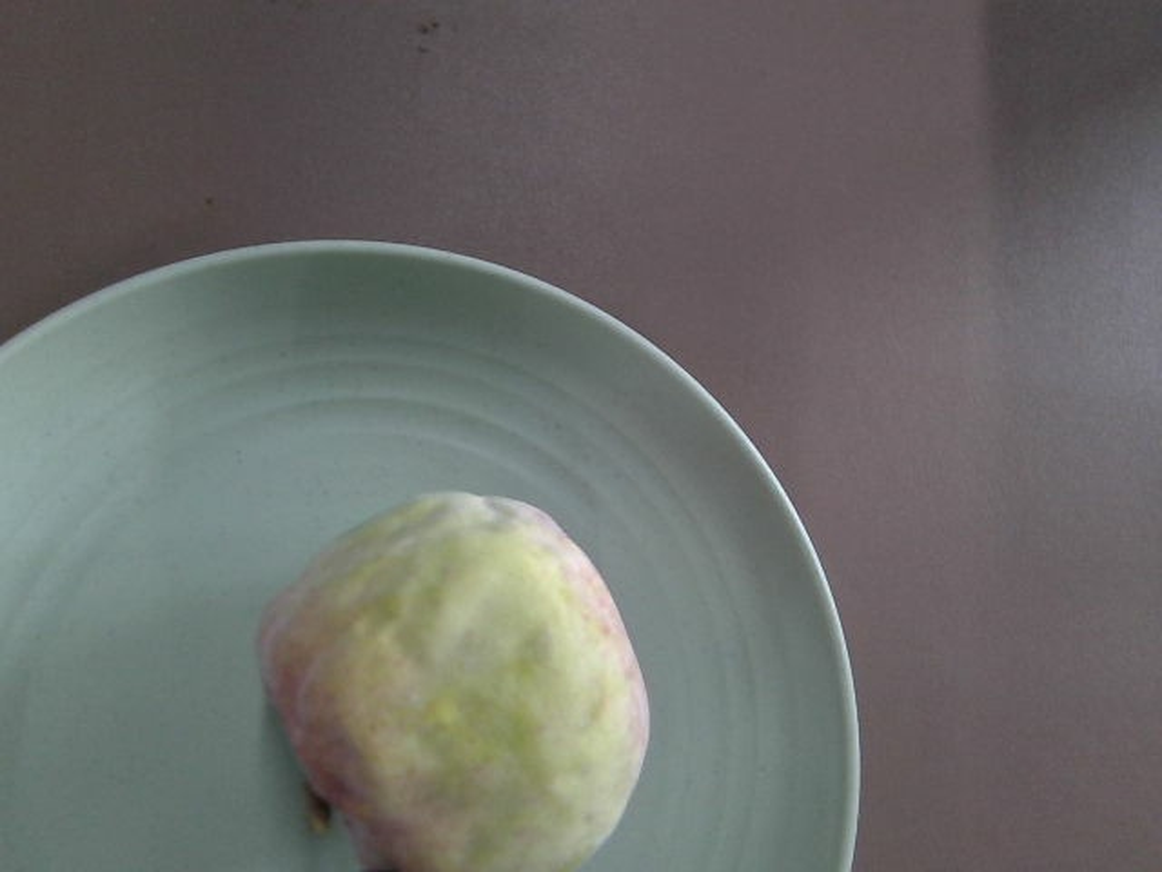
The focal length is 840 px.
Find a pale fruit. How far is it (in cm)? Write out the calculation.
Location: (454, 676)
Opposite edges: (305, 774), (621, 623)
Span in pixels = sqrt((621 - 305)**2 + (774 - 623)**2) = 350 px
Real span ~ 5.9 cm
Depth = focal length * real span / span in pixels = 840 * 5.9 / 350 = 14.2 cm
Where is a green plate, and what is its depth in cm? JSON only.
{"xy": [227, 407], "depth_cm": 19.9}
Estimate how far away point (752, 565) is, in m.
0.203
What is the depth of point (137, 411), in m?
0.192
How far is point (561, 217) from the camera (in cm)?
22.9
